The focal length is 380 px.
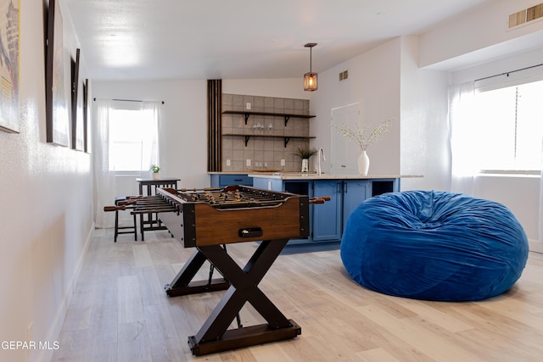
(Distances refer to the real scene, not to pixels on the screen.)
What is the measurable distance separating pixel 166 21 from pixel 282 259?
283 cm

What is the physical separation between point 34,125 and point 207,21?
2.80m

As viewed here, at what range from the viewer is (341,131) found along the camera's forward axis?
6707mm

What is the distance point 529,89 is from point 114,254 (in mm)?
5337

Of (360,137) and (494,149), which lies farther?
(360,137)

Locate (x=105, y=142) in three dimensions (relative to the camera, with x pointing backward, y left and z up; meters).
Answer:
(-6.30, 2.72, 0.63)

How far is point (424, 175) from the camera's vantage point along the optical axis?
217 inches

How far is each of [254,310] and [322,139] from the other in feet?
16.5

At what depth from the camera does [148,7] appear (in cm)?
365

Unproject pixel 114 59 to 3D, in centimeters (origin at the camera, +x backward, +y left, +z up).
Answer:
(-522, 212, 165)

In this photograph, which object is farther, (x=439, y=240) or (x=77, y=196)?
(x=77, y=196)

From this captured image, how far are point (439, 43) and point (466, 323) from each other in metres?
3.88

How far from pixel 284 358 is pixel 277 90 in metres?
6.10

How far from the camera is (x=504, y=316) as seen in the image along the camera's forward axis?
256 centimetres

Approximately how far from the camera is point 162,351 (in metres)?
2.13

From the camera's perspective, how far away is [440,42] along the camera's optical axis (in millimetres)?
5043

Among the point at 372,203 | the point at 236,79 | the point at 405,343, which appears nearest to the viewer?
the point at 405,343

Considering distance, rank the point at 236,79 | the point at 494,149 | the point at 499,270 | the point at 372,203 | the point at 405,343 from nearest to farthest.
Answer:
the point at 405,343, the point at 499,270, the point at 372,203, the point at 494,149, the point at 236,79

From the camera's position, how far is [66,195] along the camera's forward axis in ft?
9.76

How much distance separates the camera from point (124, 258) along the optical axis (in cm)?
429

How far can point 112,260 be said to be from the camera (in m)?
4.17

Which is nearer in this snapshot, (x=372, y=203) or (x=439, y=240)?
(x=439, y=240)

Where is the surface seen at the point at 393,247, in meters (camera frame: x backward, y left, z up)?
(-2.96, -0.94, -0.51)
